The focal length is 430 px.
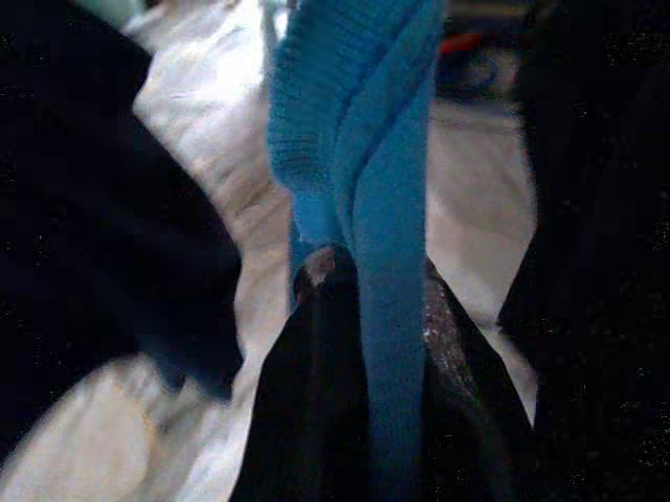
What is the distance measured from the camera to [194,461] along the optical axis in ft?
2.530

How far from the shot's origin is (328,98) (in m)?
0.063

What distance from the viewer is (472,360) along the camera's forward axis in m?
0.061

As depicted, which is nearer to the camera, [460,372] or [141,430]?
[460,372]

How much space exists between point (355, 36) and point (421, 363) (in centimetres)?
4.5

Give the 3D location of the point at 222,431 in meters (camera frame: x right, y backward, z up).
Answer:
(-0.216, -0.798, -0.345)

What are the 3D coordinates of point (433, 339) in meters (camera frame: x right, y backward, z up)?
(0.014, -0.063, -0.014)

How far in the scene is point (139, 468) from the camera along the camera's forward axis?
0.774 meters

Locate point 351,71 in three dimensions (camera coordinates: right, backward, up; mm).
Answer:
(2, -59, 25)

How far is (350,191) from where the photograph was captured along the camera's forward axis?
0.061 m

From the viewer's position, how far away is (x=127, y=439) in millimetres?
805

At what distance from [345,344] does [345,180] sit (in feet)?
0.077

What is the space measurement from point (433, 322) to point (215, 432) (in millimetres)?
842

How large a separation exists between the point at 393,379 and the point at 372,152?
30mm

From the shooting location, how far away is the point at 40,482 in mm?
775

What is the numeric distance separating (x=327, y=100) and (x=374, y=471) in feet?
0.172

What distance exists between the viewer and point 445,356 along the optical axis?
2.38 inches

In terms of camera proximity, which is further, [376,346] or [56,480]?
[56,480]

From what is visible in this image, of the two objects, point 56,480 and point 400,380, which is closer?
point 400,380

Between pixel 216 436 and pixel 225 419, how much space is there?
0.033 m

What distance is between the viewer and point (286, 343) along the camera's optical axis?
65mm
